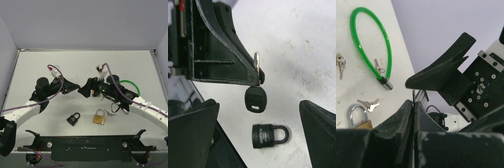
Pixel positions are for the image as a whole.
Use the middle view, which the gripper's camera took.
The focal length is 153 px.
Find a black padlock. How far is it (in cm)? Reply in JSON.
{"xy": [268, 135], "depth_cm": 35.0}
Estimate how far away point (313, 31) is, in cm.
39.0
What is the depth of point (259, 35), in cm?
49.3
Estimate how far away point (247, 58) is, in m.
0.163
